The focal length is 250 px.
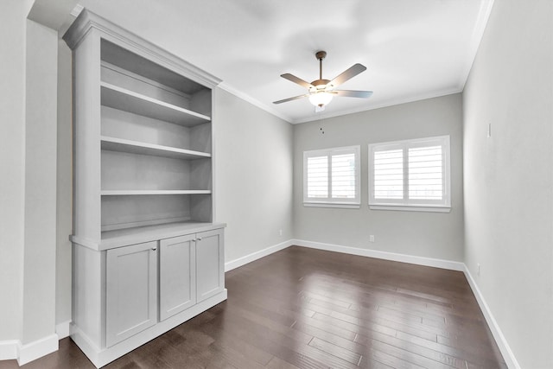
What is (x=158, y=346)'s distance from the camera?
2.05m

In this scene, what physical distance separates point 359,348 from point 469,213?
2.51m

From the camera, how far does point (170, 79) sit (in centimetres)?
276

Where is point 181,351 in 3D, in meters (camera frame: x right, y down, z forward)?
(-0.77, 1.34, 1.99)

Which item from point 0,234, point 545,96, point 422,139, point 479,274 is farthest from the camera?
point 422,139

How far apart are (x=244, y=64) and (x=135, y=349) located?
126 inches

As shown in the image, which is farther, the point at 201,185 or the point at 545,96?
the point at 201,185

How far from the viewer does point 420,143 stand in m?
4.16

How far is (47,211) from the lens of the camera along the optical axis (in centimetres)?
200

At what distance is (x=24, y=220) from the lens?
1898 millimetres

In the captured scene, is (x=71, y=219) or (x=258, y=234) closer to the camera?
(x=71, y=219)

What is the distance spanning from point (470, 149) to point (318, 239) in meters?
3.07

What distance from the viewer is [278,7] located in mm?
2170

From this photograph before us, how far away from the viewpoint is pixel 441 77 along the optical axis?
3510 millimetres

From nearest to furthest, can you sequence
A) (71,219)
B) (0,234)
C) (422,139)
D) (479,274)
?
1. (0,234)
2. (71,219)
3. (479,274)
4. (422,139)

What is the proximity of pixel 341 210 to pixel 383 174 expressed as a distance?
104 centimetres

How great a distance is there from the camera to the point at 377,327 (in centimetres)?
230

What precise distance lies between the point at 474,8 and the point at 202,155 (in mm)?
2928

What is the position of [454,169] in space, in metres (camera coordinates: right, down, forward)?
(2.81, -0.23, 3.90)

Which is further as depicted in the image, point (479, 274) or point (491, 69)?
point (479, 274)

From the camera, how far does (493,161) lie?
2119 millimetres

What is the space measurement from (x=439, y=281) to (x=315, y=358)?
249 centimetres

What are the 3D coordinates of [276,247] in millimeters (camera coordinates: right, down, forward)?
(-9, 1274, 4980)
